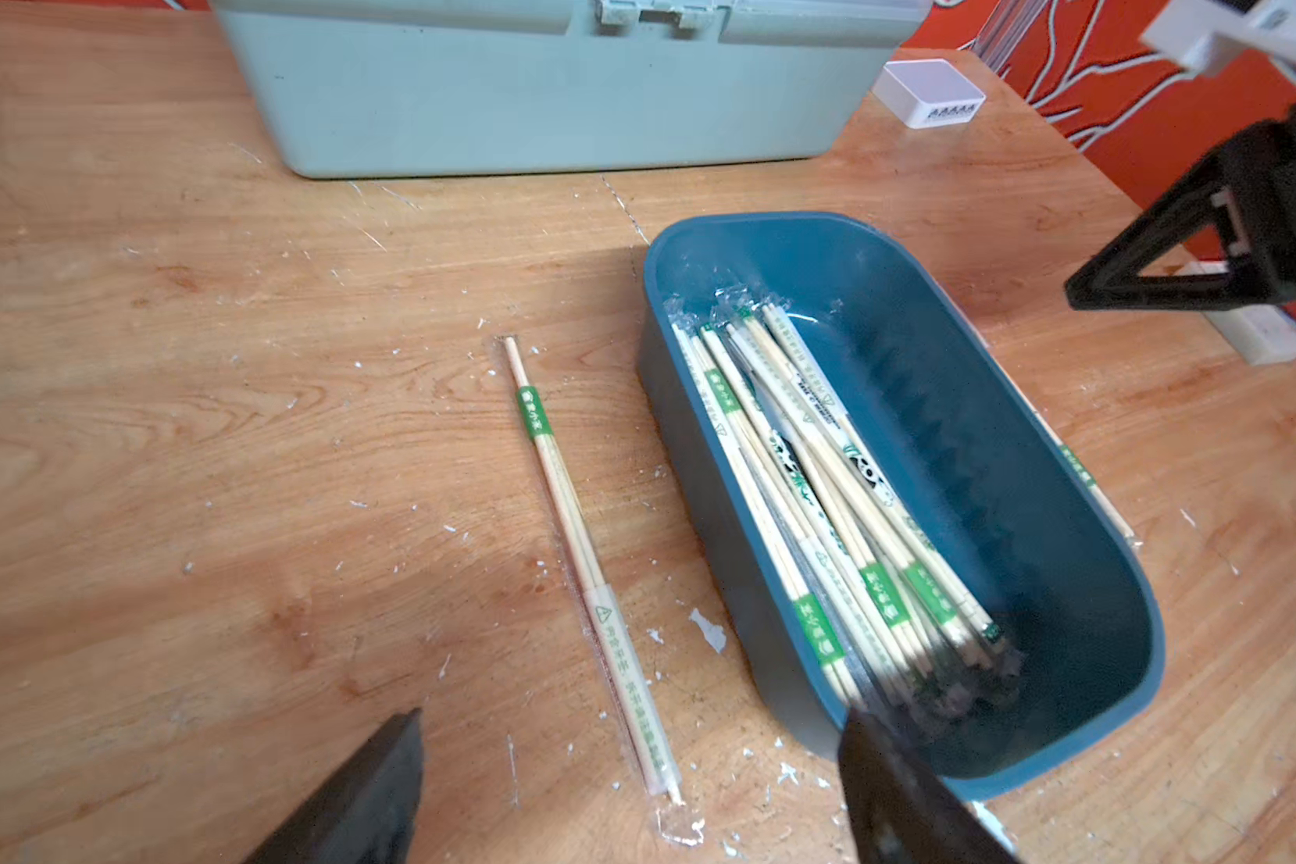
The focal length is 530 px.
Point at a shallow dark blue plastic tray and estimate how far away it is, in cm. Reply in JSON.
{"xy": [995, 495], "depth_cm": 26.1}
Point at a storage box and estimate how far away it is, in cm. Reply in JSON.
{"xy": [396, 78], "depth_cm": 26.5}
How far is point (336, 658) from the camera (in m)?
0.194
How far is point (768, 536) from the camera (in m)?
0.243
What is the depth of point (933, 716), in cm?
22.2
